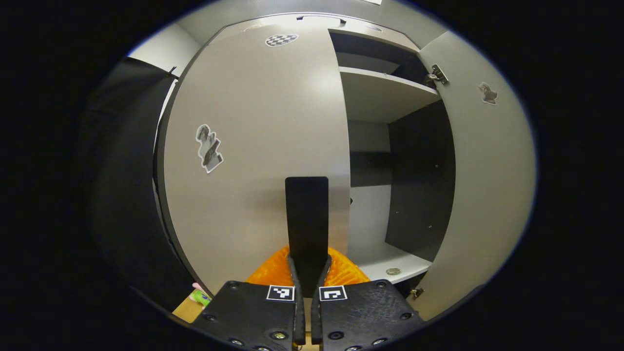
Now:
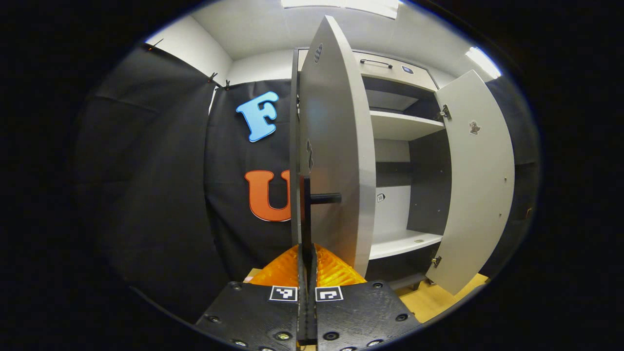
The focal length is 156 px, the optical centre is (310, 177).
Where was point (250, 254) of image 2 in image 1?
hidden
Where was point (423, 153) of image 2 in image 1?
[407, 140]
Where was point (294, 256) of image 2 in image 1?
on the gripper
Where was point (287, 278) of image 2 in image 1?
on the gripper
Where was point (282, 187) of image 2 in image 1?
hidden
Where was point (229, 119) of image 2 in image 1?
hidden
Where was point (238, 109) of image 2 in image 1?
hidden
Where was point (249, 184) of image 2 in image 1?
hidden
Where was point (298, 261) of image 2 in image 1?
on the gripper
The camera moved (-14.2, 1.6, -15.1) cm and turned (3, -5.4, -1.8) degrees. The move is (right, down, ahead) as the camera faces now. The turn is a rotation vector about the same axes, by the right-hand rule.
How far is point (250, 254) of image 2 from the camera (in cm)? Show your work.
In image 1: hidden, so can't triangulate
Estimated depth ≈ 78.1 cm
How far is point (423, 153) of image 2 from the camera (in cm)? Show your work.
In image 1: (407, 140)
Lens distortion: too large to triangulate
Estimated depth ≈ 48.6 cm
